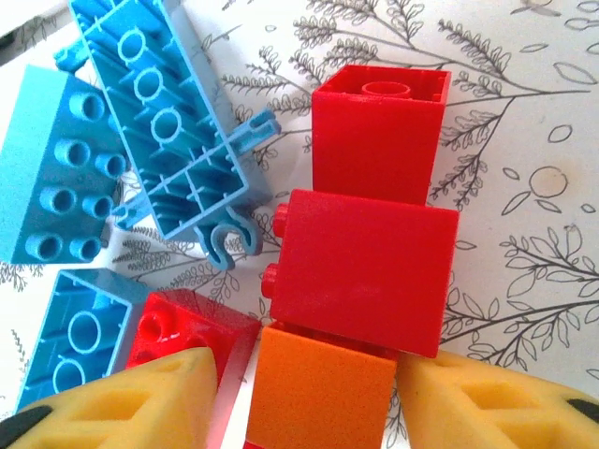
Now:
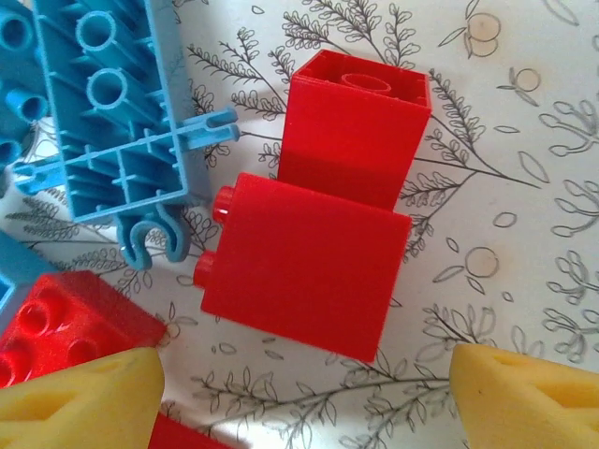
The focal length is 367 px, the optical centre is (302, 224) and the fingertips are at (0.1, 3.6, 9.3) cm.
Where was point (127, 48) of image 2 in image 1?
[175, 91]
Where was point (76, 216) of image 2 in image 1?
[165, 234]
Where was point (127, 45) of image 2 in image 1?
[174, 88]
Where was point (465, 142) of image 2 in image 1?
[494, 74]
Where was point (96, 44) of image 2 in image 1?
[151, 94]
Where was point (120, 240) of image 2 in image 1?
[203, 249]
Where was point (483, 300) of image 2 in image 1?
[562, 219]
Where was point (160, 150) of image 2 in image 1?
[218, 162]
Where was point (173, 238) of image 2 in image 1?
[247, 234]
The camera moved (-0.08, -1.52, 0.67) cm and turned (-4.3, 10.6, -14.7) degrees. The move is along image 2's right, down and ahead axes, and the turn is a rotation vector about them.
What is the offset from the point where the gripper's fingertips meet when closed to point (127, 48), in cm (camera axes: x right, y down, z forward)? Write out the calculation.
In image 1: (175, 91)
Lens distortion: small
Corrected for the turn = (175, 91) rotated by (4.3, -10.6, 14.7) degrees = (135, 6)
Parallax in y = 6 − 48 = -42 px
Pixels from centre = 6 − 224 = -218 px
Depth = (focal length × move down − pixels from centre × move ahead) / parallax = (367 × (-1.52) − (-218) × 0.67) / (-42) = (-557.84 − (-146.06)) / (-42) = -411.78 / (-42) = 9.8 cm
Right of the camera = (x − centre x) × depth / focal length = (127 − 302) × 9.8 / 367 = -4.7 cm
Down from the camera = (y − centre y) × depth / focal length = (48 − 224) × 9.8 / 367 = -4.7 cm
Offset = (right, down, depth) − fingertips = (-4.7, -4.7, 9.8) − (0.1, 3.6, 9.3) = (-4.8, -8.3, 0.5) cm
Would the fingertips close on that exact spot? no
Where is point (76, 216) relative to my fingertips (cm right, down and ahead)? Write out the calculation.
In image 1: (165, 234)
Lens distortion: small
Corrected for the turn = (165, 234) rotated by (4.3, -10.6, 14.7) degrees = (87, 158)
Parallax in y = 158 − 216 = -58 px
Pixels from centre = 158 − 224 = -66 px
Depth = (focal length × move down − pixels from centre × move ahead) / parallax = (367 × (-1.52) − (-66) × 0.67) / (-58) = (-557.84 − (-44.22)) / (-58) = -513.62 / (-58) = 8.9 cm
Right of the camera = (x − centre x) × depth / focal length = (76 − 302) × 8.9 / 367 = -5.5 cm
Down from the camera = (y − centre y) × depth / focal length = (216 − 224) × 8.9 / 367 = -0.2 cm
Offset = (right, down, depth) − fingertips = (-5.5, -0.2, 8.9) − (0.1, 3.6, 9.3) = (-5.6, -3.8, -0.4) cm
Would the fingertips close on that exact spot? no
